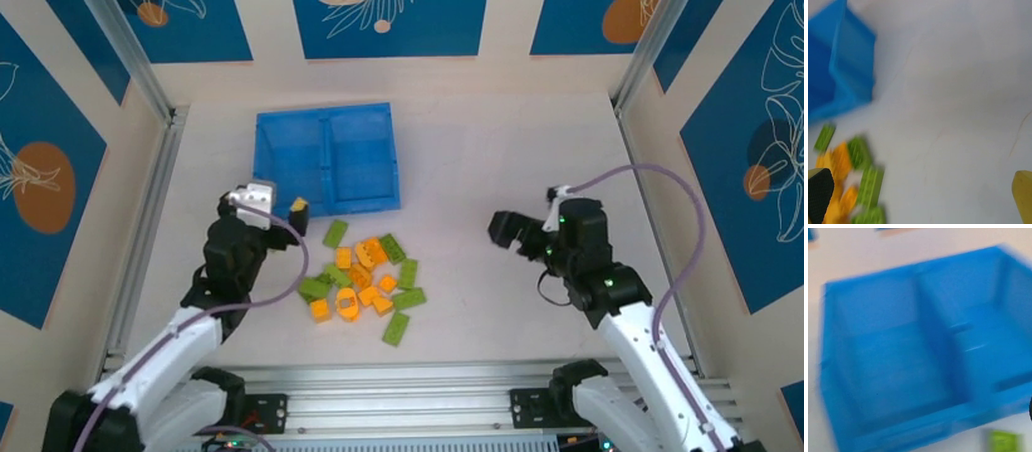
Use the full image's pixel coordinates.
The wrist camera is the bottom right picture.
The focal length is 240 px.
Robot self-check: advance 4 cm in gripper direction; still short of the green brick located at (1006, 445)? Return a boolean.

True

wrist view, how much up or down to line the jaws with the green brick located at (1006, 445)?

16.9 cm down.

hmm, the green brick located at (1006, 445)... left of my hand or right?

Right.

